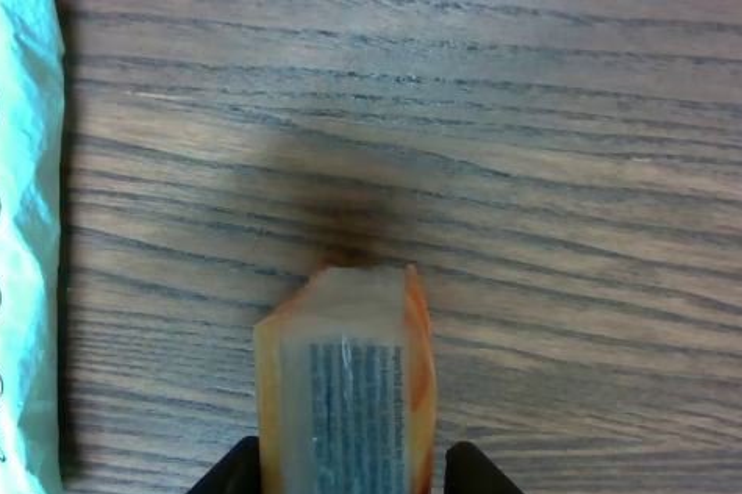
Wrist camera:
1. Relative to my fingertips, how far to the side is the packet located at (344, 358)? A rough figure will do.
Left by 2 millimetres
